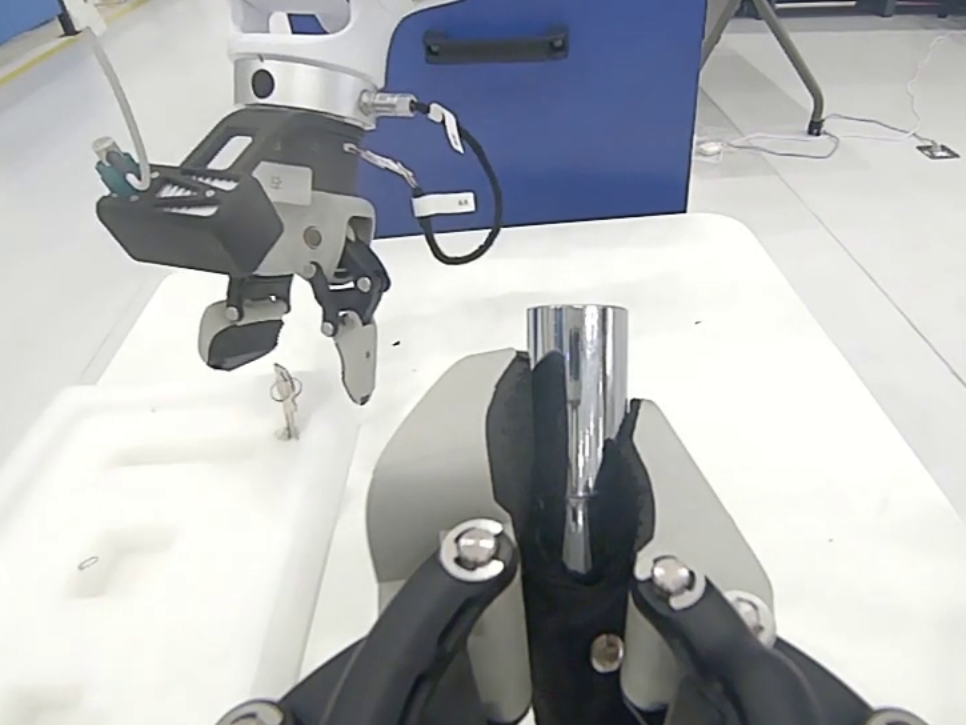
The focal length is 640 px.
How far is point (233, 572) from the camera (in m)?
0.328
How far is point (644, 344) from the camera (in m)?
0.527
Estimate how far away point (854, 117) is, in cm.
260.5
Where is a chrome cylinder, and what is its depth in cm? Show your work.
Position in the image: (580, 400)
Edge pixels: (577, 305), (577, 572)
Apparent size = 572 - 305 = 267 px
Real size ~ 5.2 cm
Depth = focal length * real size / apparent size = 640 * 5.2 / 267 = 12.5 cm
